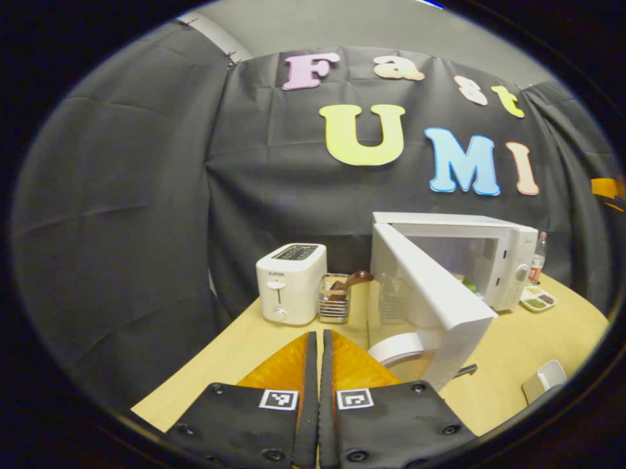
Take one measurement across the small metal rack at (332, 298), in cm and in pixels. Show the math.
Physical size ≈ 7.7 cm
Edge pixels: (317, 298), (350, 298)
Size in the image = 350 - 317 = 33 px
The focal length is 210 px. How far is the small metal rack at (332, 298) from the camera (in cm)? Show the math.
Distance = focal length · physical size / size in the image = 210 · 7.7 / 33 = 49.0 cm
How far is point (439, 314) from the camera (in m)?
0.103
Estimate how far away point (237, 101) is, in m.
0.729
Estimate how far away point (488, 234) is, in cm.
36.2
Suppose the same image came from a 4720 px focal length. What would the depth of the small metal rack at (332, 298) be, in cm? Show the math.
Distance = focal length · physical size / size in the image = 4720 · 7.7 / 33 = 1101.3 cm
